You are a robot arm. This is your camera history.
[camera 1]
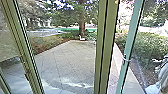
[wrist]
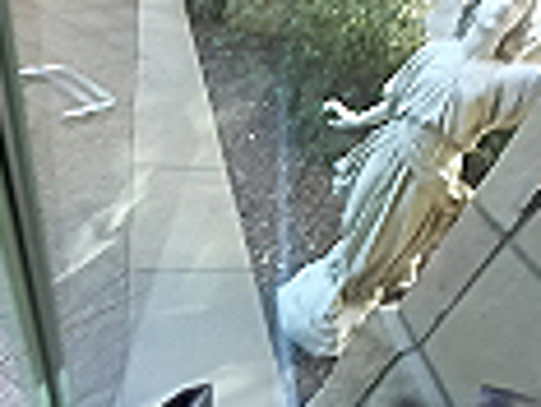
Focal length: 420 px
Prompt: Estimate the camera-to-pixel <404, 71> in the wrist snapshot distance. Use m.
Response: 1.018 m

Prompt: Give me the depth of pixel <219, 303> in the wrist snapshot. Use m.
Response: 1.574 m

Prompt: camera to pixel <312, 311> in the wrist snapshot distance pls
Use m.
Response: 1.379 m

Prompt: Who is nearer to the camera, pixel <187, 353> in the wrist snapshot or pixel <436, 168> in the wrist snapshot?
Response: pixel <436, 168> in the wrist snapshot

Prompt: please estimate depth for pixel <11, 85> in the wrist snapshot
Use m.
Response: 0.525 m

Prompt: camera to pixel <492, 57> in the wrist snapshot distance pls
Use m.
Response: 0.884 m

